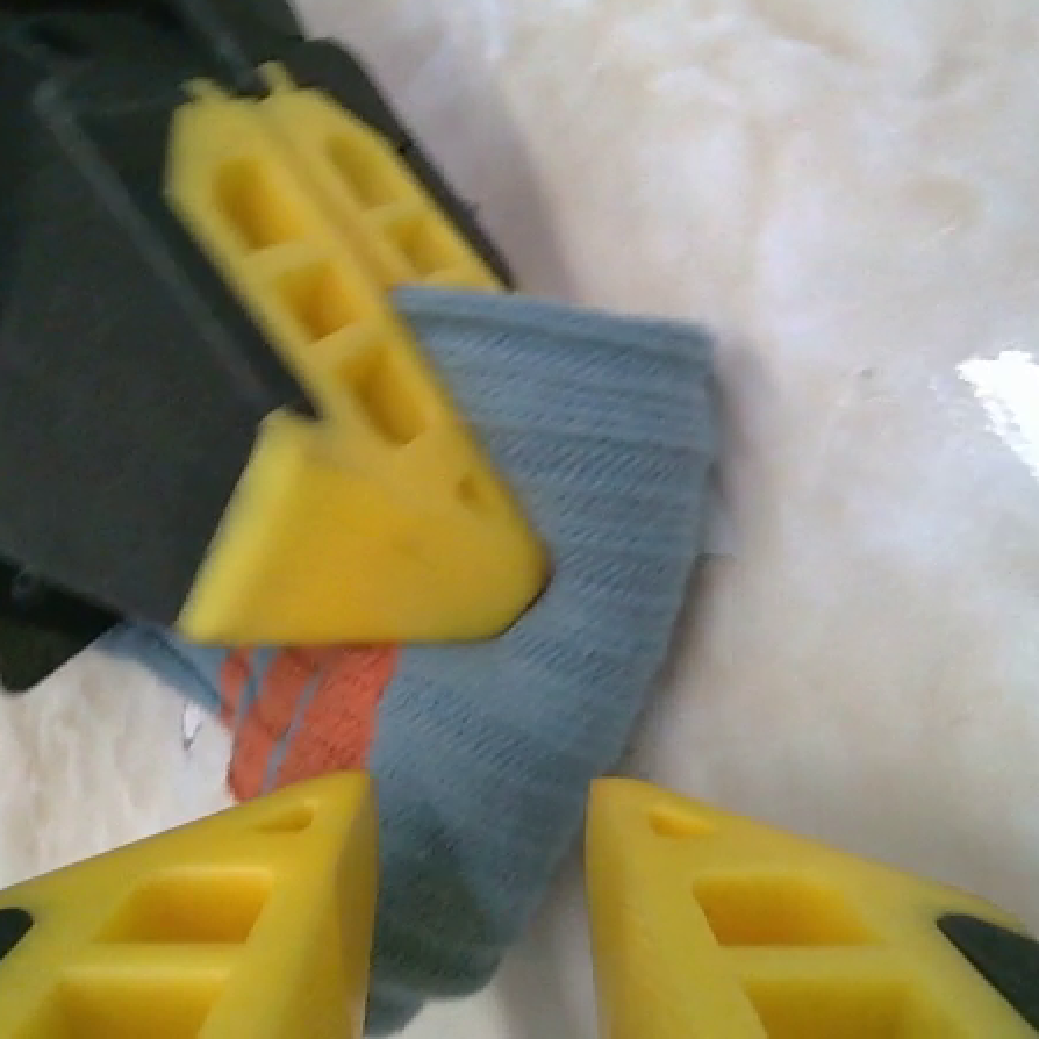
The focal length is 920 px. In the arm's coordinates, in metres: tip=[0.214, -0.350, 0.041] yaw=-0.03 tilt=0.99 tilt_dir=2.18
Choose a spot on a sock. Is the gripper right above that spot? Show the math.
Sock: pixel (482, 737)
Spot straight below the gripper: (540, 818)
Gap right in the picture ≈ -0.004 m
Gap up in the picture ≈ 0.009 m
Picture right, in the arm's axes = (cos(yaw), sin(yaw)) = (cos(-0.03), sin(-0.03)) = (1.000, -0.030)
Picture up, in the arm's axes = (-sin(yaw), cos(yaw)) = (0.030, 1.000)
Move = gap right · picture right + gap up · picture up = -0.004 · (1.000, -0.030) + 0.009 · (0.030, 1.000) = (-0.004, 0.009) m
Goal = tip + move = (0.214, -0.350) + (-0.004, 0.009) = (0.210, -0.341) m
Distance to move = √((-0.004)² + 0.009²) = 0.010 m
Lined up (within 0.02 m)? 0.010 < 0.02, so yes
